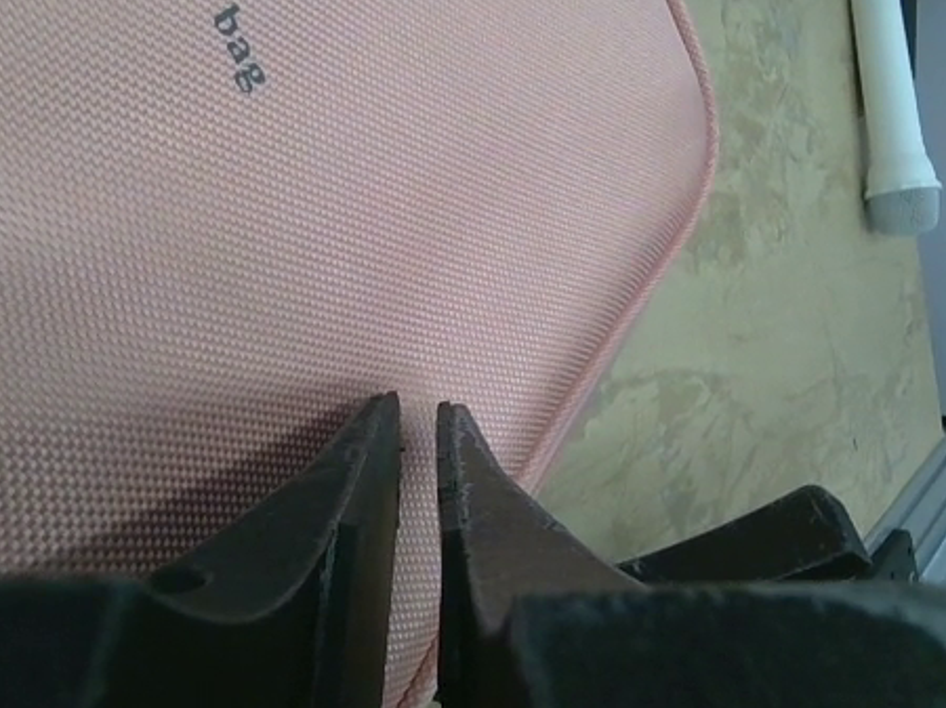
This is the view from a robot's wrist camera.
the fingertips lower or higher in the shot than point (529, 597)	higher
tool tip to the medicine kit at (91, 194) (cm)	6.6
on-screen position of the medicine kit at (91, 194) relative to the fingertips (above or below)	above
